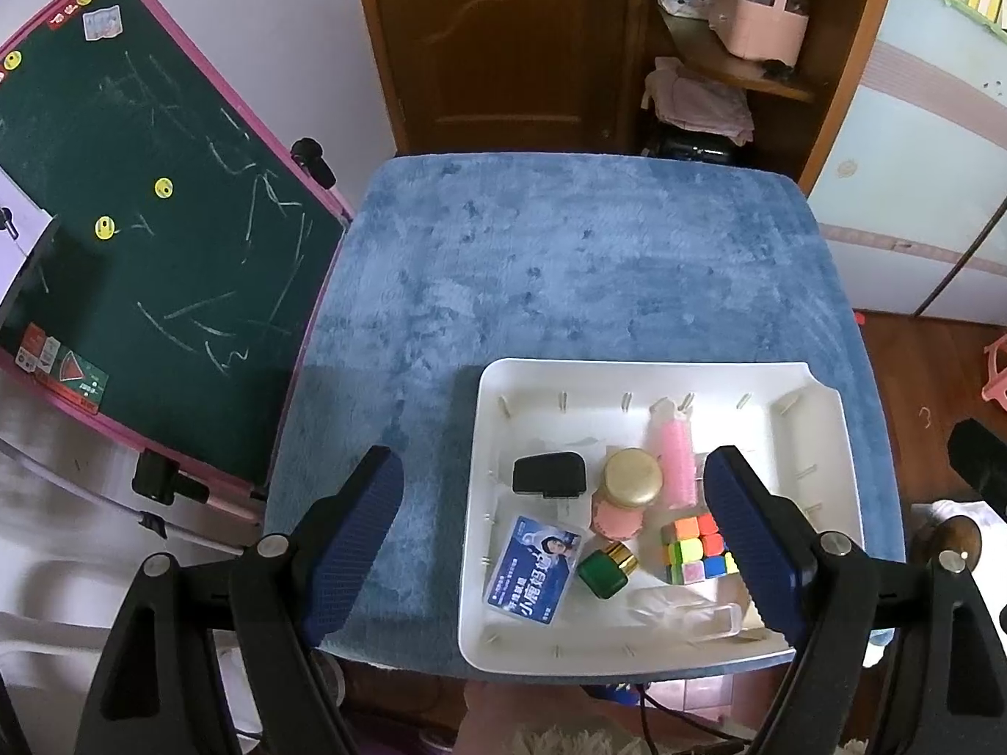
From where this photo was taken, how far away is the gold cap?
[1] 32.3 centimetres
[2] 69.6 centimetres
1
Report the depth value at the blue-covered table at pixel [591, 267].
[1] 51.7 centimetres
[2] 81.7 centimetres
1
From where this photo was taken, how far away is the white tray?
[1] 59.6 centimetres
[2] 34.5 centimetres
[3] 11.6 centimetres
[4] 20.0 centimetres
2
Please compute the straight-line distance between the white tray at pixel [826, 428] and the pink tube at pixel [674, 465].
[1] 8.6 centimetres
[2] 5.0 centimetres
[3] 14.8 centimetres
3
Determine whether the blue card or the pink basket is closer to the camera.
[1] the pink basket
[2] the blue card
2
Is the colour cube nearer the camera than the gold-lidded pink jar, or is it the reverse?
[1] the colour cube
[2] the gold-lidded pink jar
1
